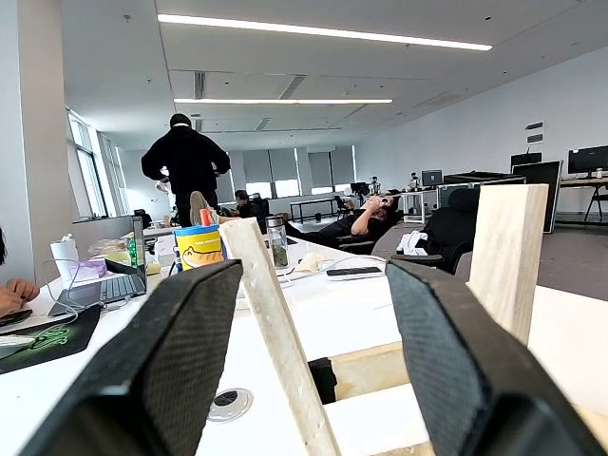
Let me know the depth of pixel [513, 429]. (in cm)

About 4.7 cm

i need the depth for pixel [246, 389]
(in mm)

About 374 mm

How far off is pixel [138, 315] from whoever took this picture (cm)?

About 6.4 cm

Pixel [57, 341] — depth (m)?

About 0.604 m

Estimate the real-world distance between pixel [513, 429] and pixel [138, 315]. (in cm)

About 7.5 cm

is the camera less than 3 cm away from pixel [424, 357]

No

